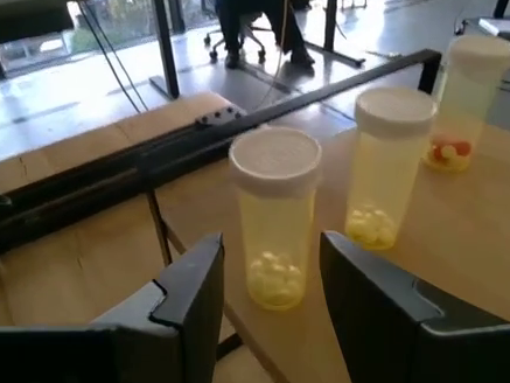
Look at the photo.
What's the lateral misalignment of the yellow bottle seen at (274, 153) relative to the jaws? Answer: 1 mm left
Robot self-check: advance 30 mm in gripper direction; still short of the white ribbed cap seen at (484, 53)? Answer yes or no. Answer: yes
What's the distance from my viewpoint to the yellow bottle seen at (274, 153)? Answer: 111 mm
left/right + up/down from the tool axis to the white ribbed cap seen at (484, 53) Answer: 92 mm right, then 50 mm up
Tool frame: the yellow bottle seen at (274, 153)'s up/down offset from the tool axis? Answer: 24 mm up
